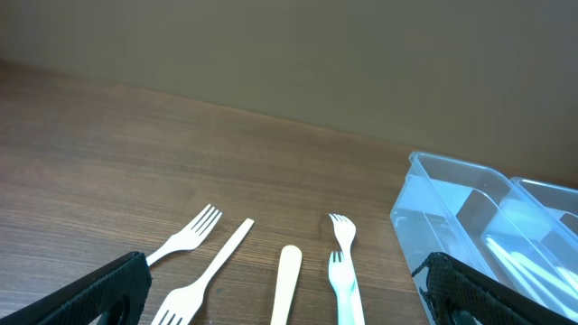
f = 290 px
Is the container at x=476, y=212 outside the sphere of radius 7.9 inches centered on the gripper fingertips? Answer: yes
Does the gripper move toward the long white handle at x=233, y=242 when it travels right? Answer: no
